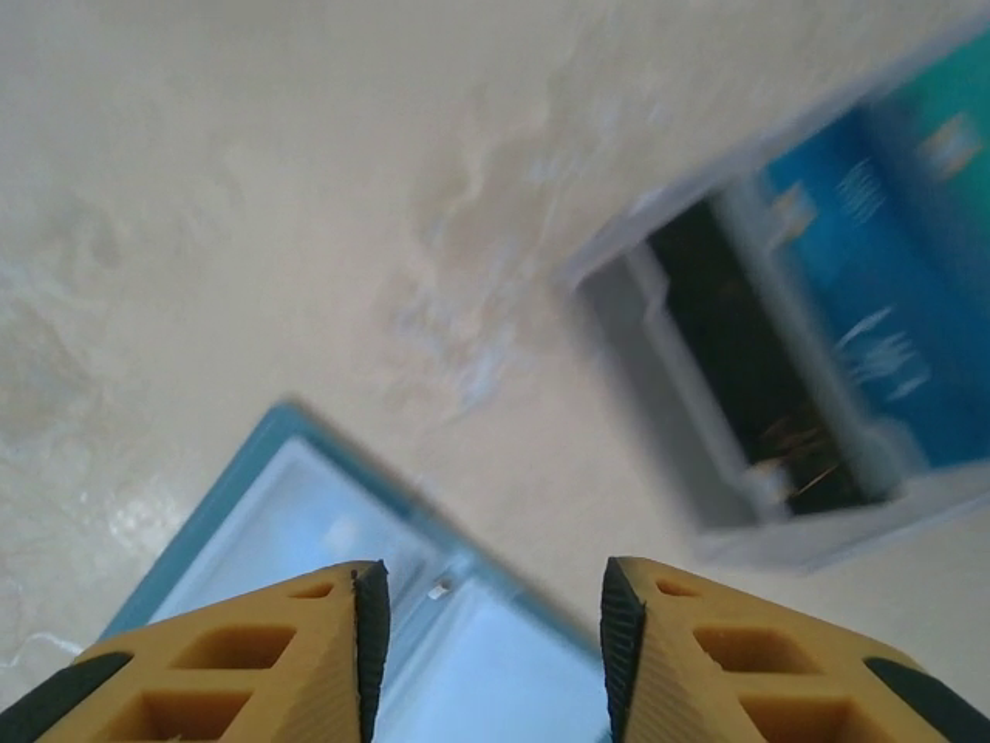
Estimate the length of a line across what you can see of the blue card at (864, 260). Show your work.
Physical size ~ 8.6 cm
Opposite edges: (798, 145), (980, 459)
Apparent size = sqrt((980 - 798)**2 + (459 - 145)**2) = 363 px
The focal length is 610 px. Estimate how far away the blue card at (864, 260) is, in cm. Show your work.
Depth = focal length * physical size / apparent size = 610 * 8.6 / 363 = 14.5 cm
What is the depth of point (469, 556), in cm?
19.8
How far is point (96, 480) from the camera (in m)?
0.210
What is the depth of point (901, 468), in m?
0.145
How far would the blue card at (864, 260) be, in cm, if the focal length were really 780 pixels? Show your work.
Depth = focal length * physical size / apparent size = 780 * 8.6 / 363 = 18.5 cm
